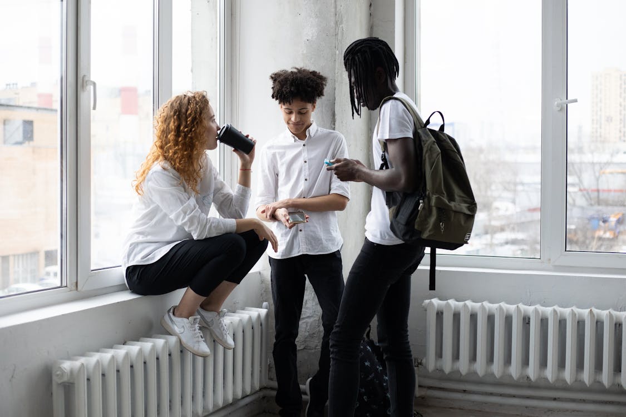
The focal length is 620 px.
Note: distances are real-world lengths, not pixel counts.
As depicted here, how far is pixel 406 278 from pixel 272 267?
0.61 metres

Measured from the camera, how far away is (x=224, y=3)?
9.36 ft

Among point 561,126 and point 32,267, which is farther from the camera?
point 561,126

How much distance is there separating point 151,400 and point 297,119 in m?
1.13

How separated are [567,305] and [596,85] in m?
1.00

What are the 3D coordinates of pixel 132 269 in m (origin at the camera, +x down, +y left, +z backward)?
(0.21, 0.62, -2.10)

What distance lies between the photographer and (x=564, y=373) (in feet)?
8.70

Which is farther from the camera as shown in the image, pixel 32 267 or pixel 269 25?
pixel 269 25

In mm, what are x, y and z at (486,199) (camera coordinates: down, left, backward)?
(-44, -833, -2963)

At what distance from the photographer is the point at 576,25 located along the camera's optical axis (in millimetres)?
2799

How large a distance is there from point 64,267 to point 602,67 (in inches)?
94.2

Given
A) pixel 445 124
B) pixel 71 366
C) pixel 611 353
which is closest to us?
pixel 71 366

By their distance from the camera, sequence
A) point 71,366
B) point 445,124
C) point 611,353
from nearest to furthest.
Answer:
point 71,366 → point 611,353 → point 445,124

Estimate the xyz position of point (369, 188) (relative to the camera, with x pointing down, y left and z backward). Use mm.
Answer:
(-96, -274, -3000)

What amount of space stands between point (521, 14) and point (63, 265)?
2.28m

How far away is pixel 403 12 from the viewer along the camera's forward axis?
9.98 feet

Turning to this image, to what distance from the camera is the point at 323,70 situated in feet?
8.72

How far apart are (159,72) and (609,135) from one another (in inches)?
77.6

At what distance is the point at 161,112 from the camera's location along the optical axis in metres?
2.20

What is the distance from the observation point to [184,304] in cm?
212

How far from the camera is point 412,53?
305 centimetres

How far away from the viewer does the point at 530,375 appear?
2654 millimetres
